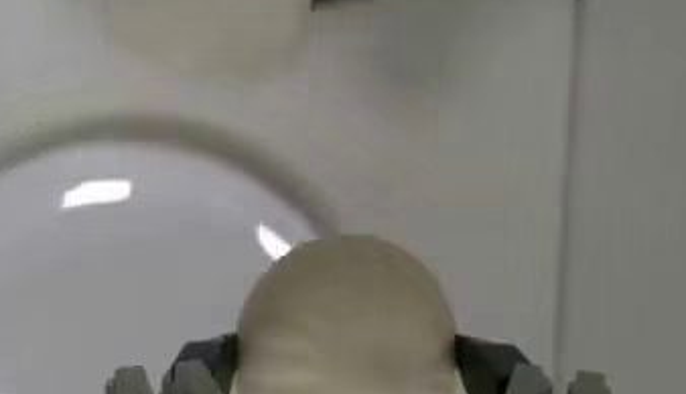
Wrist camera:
<question>Work out whether the white plate at (45, 366) or the spot at pixel (636, 350) is the more distant one.</question>
<answer>spot at pixel (636, 350)</answer>
<question>What's the distance from my viewpoint to the spot at pixel (106, 301), in mm? Digits only.</question>
<answer>428</answer>
<question>What's the distance to the spot at pixel (638, 39) from the camera position, in mm? Digits only.</question>
<answer>568</answer>
<question>Could you estimate how far the spot at pixel (368, 143) is from the camera, in mm? Digits only.</question>
<answer>495</answer>
<question>How much deeper does the spot at pixel (553, 165) sit in the image than the spot at pixel (145, 323), in mm? Digits only.</question>
<answer>108</answer>
<question>240 millimeters — is the spot at pixel (132, 23) closer than that to the camera? Return a boolean.</question>
<answer>False</answer>
